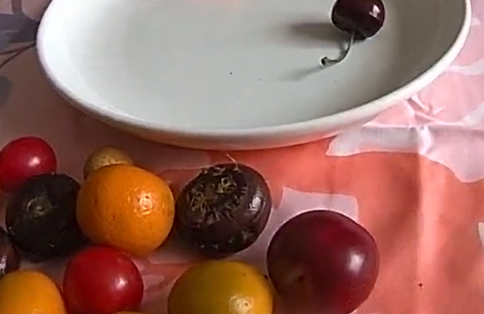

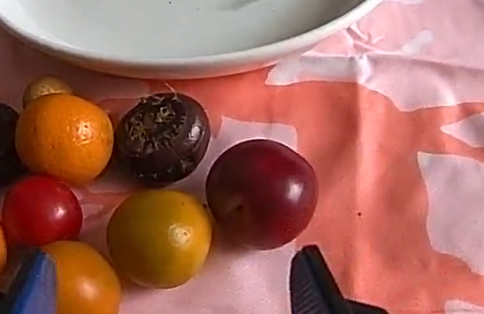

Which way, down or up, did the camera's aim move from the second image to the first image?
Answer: Up.
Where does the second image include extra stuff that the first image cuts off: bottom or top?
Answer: Bottom.
